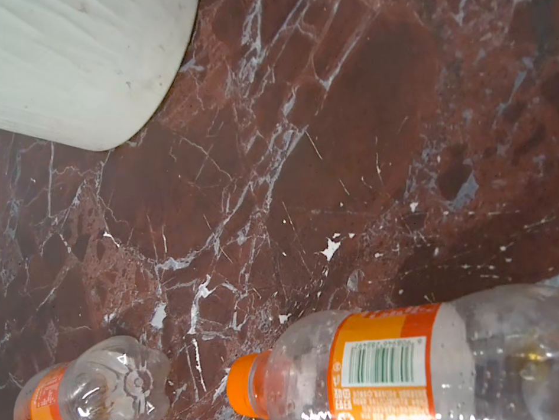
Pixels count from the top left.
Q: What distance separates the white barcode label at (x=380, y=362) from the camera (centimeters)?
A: The white barcode label at (x=380, y=362) sits about 14.6 cm away.
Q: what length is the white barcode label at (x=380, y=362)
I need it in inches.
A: 1.2 in end to end.
